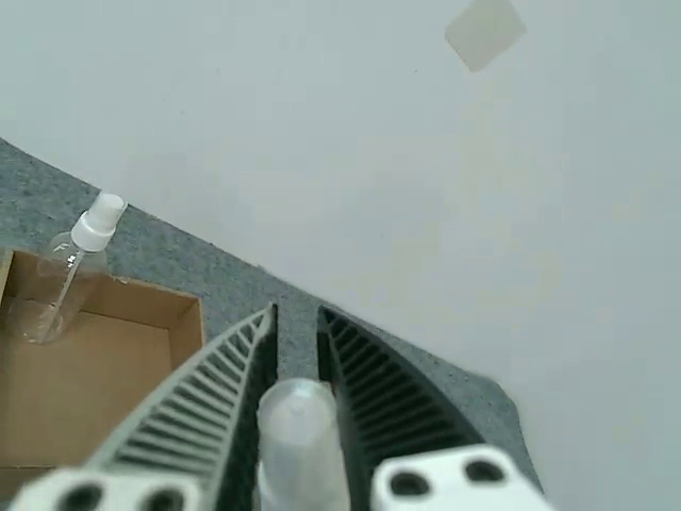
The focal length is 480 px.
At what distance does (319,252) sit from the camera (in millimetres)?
699

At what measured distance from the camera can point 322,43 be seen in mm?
503

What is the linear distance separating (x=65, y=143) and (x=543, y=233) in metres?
0.621

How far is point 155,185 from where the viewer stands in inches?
23.98

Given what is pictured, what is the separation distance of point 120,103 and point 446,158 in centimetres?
38.4

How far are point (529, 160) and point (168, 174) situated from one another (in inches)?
17.68

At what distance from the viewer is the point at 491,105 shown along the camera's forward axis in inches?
21.86

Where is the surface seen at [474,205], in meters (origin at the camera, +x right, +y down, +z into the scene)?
(0.191, -0.064, 0.648)

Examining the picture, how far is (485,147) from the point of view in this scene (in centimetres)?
59.0

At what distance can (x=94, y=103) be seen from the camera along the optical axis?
21.14 inches

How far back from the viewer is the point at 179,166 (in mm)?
599

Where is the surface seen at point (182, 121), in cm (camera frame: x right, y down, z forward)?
(-17.3, -15.3, 56.3)

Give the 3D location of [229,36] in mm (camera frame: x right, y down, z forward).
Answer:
(-104, -221, 494)

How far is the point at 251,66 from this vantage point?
51.9cm

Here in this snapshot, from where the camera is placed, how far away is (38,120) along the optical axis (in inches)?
21.02

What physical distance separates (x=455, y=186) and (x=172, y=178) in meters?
0.361

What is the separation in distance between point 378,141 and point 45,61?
0.368 metres

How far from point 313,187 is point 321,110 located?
0.346 ft
